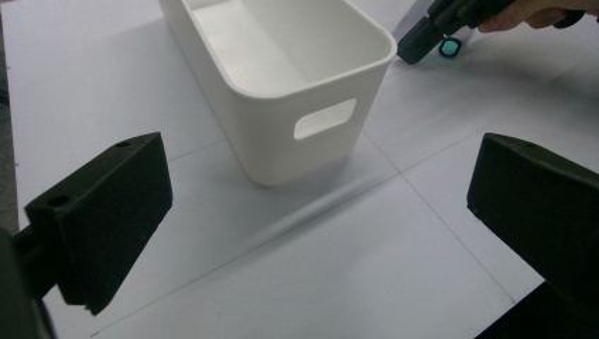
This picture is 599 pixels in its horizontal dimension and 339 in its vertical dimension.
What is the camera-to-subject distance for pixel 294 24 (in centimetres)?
26.1

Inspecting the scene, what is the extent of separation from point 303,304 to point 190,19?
0.579 ft

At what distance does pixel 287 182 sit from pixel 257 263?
0.06m

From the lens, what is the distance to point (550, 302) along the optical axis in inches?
7.26

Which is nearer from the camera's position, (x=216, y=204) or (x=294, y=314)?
(x=294, y=314)

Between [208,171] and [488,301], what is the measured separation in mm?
201

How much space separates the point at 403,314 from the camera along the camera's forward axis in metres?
0.18

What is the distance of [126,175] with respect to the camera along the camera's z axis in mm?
71

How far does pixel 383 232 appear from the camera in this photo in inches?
8.05

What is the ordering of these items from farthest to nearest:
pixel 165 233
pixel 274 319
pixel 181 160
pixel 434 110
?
pixel 434 110
pixel 181 160
pixel 165 233
pixel 274 319

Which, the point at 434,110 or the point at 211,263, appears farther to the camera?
the point at 434,110

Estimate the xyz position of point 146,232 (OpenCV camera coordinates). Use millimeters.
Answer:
(-40, 17, 79)

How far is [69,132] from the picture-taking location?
0.24 meters

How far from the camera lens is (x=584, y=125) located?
0.881 ft

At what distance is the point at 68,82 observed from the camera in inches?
10.67

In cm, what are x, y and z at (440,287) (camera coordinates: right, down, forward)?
(8.7, 7.2, 18.5)

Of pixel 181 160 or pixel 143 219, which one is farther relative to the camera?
pixel 181 160

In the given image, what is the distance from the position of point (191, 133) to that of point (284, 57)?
0.394 ft

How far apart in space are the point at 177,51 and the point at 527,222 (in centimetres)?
32.0

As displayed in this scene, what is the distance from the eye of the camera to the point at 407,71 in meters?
0.30

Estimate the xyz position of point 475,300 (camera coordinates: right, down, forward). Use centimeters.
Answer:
(10.6, 7.9, 18.2)

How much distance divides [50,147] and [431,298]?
28.7 cm

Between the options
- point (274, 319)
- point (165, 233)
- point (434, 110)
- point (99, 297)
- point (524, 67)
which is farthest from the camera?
point (524, 67)
